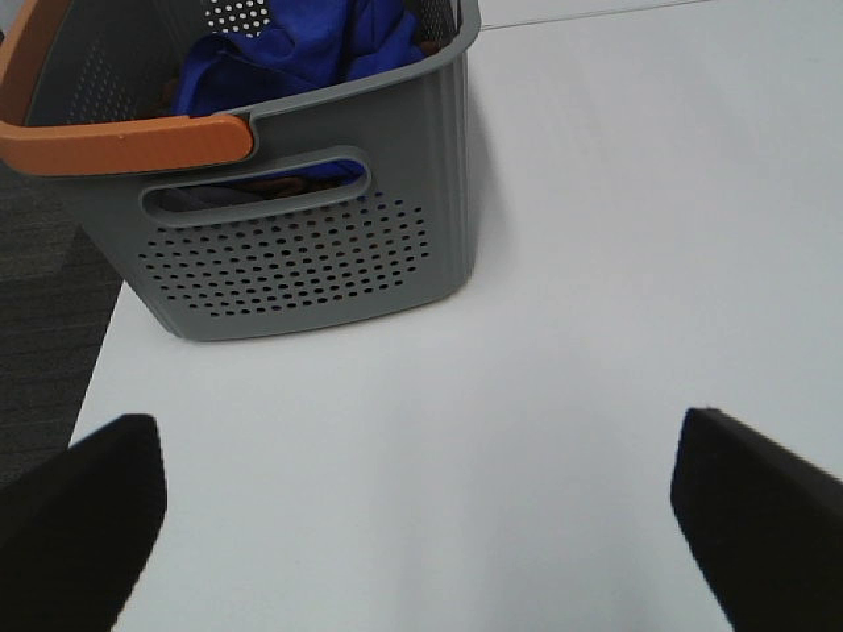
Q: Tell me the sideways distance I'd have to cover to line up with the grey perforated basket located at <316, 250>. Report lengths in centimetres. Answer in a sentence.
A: The lateral move that lines the hand up with the grey perforated basket located at <316, 250> is 5.7cm to the left.
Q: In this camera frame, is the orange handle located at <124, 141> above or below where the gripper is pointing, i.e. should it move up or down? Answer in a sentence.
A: The gripper, to aim squarely at the orange handle located at <124, 141>, must move in the image up.
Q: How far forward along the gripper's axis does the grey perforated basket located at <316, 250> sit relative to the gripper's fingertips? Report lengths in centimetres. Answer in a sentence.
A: In the pointing direction, the distance still to close between the jaws and the grey perforated basket located at <316, 250> is 27.1cm.
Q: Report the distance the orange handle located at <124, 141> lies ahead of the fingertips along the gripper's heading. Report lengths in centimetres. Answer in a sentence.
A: In the pointing direction, the distance still to close between the jaws and the orange handle located at <124, 141> is 21.0cm.
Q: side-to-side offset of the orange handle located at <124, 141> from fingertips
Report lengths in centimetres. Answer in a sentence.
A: The left/right gap between the gripper fingers and the orange handle located at <124, 141> measures 13.4cm to the left.
